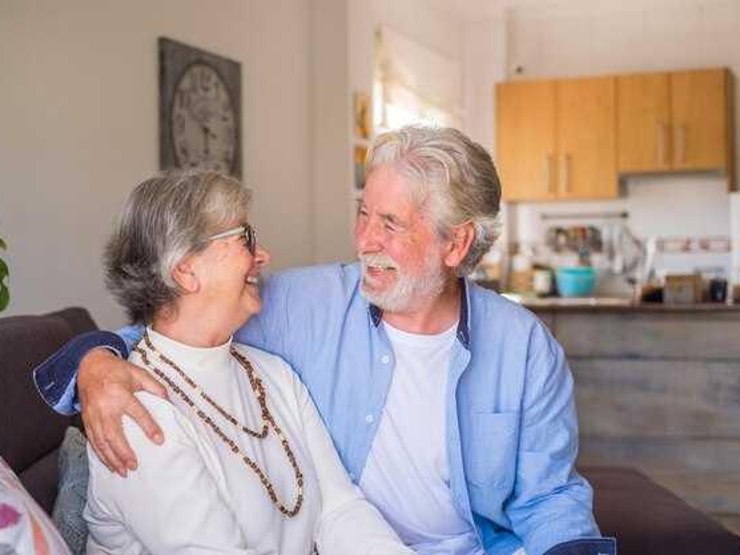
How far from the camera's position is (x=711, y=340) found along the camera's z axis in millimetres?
4703

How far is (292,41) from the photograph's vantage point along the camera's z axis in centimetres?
552

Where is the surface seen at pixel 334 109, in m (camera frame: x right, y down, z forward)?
(-0.21, -0.98, 5.68)

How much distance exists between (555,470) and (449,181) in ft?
2.20

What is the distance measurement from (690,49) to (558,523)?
6.02 m

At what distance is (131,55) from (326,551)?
2708 mm

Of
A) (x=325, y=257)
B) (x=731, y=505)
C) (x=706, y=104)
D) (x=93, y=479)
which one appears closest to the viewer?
(x=93, y=479)

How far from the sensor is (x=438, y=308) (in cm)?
223

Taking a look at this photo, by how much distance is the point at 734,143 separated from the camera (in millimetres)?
7104

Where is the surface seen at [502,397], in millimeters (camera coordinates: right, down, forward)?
(290, 262, 2125)

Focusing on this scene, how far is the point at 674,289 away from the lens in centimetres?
519

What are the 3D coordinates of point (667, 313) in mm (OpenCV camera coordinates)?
(1455, 176, 4759)

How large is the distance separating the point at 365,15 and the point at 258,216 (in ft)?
5.15

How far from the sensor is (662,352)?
4770 mm

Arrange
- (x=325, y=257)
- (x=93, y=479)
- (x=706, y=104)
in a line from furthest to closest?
(x=706, y=104), (x=325, y=257), (x=93, y=479)

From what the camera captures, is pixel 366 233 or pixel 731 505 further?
pixel 731 505

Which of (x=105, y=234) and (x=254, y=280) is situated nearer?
(x=254, y=280)

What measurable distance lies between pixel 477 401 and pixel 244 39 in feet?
11.0

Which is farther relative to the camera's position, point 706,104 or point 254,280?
point 706,104

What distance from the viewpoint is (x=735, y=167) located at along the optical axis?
7.10 meters

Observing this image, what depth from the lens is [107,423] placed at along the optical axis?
1582 millimetres

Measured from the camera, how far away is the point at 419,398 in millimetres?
2138

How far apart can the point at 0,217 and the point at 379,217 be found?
1611mm
